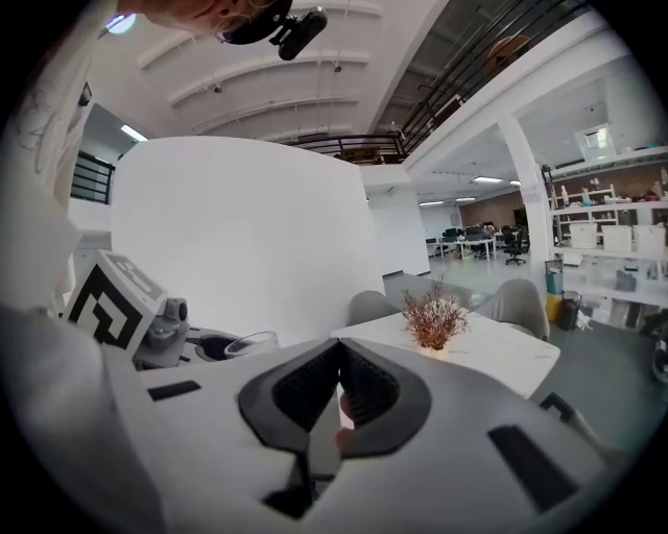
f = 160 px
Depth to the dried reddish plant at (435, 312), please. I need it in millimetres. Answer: 397 millimetres
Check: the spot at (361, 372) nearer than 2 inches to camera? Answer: no
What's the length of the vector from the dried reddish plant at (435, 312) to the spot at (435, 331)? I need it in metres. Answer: 0.053 metres
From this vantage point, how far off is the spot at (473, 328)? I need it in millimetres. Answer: 514 millimetres
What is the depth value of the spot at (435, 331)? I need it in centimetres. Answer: 37.5 centimetres
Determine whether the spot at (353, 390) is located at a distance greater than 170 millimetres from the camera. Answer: no
